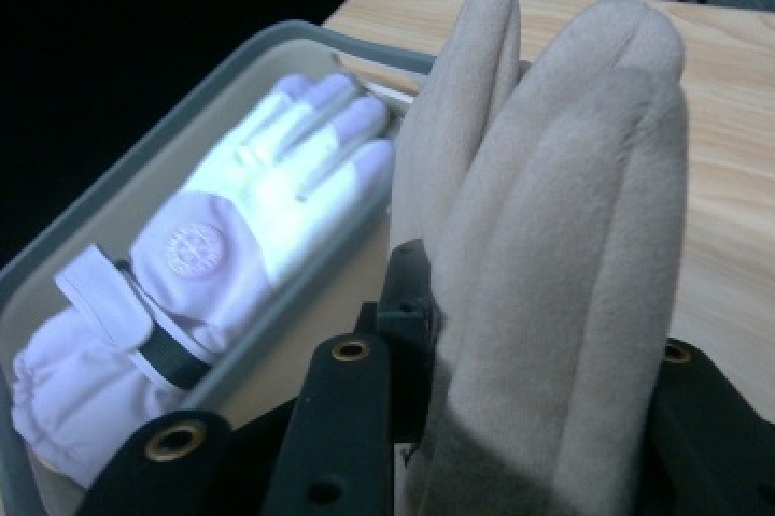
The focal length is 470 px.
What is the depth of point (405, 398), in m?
0.08
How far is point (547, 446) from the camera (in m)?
0.06
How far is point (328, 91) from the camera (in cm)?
28.4
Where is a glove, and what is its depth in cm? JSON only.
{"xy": [113, 362], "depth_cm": 22.5}
